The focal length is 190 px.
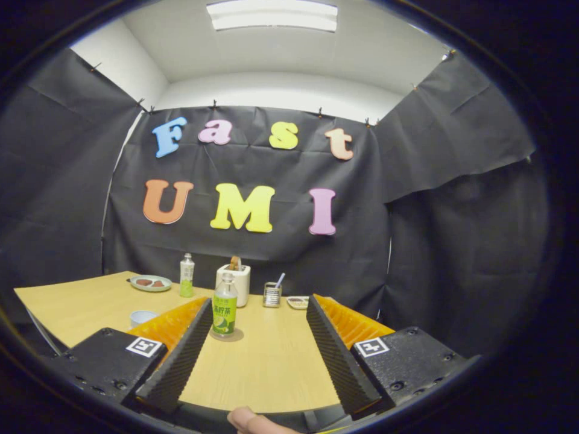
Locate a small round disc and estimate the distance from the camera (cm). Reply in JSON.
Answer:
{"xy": [227, 336], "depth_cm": 40.2}

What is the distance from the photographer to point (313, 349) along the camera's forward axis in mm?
375

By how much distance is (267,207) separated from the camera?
3.511 feet

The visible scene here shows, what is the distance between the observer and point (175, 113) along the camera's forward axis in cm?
110.1

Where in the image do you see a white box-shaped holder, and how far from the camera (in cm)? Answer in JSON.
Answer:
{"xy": [239, 282], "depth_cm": 67.1}

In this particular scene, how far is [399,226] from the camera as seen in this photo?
102.3 centimetres

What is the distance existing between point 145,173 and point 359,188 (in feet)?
4.49

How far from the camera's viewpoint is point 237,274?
2.219ft

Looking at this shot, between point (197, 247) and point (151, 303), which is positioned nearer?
point (151, 303)

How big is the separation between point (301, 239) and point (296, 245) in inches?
1.87

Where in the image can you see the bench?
[263, 368]

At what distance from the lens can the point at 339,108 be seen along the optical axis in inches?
52.76

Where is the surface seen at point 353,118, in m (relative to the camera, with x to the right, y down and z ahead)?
(0.553, -0.911, 1.325)

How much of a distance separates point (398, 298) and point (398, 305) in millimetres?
55

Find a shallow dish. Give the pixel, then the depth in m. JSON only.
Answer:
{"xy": [298, 302], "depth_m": 0.756}

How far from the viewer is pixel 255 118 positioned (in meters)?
1.19

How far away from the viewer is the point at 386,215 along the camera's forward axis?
111.4 centimetres

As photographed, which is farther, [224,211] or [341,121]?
[341,121]

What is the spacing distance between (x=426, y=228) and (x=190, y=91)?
7.021 feet

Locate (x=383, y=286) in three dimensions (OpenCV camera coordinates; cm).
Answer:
(59.6, 47.8, 102.0)
